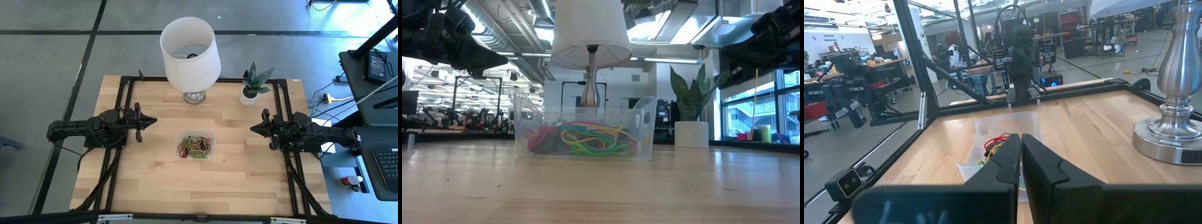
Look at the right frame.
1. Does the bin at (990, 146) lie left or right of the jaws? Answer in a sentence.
In this image, the bin at (990, 146) sits on the gripper's left.
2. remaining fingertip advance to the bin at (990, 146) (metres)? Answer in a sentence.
The remaining forward travel before the fingers are even with the bin at (990, 146) is 0.289 metres.
